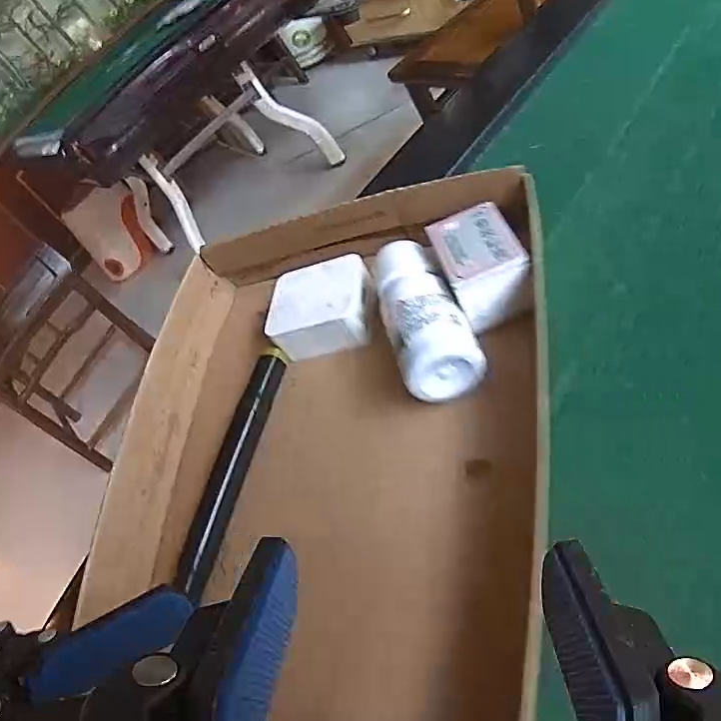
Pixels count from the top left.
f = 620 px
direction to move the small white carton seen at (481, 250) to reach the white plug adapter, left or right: left
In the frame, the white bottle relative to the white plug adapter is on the right.
